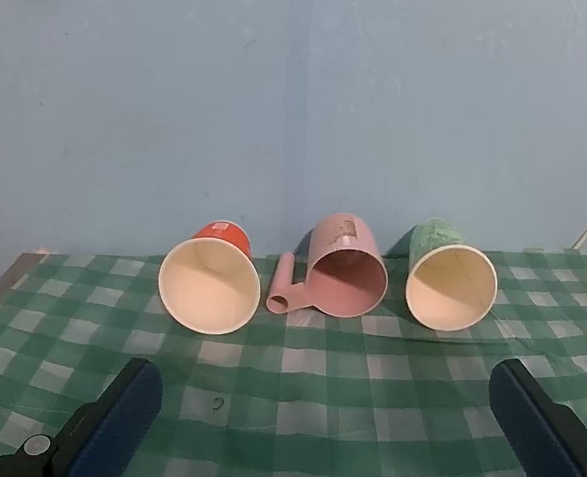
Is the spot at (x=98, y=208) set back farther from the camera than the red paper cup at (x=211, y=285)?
Yes
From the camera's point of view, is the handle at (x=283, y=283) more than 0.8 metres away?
No
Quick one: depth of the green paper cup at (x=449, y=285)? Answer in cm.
Its depth is about 37.4 centimetres.
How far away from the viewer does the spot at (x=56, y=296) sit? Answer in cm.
It's about 37.0 centimetres away.
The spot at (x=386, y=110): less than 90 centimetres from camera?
Yes
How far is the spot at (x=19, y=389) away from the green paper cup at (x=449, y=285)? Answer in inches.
Just about 16.2 inches.
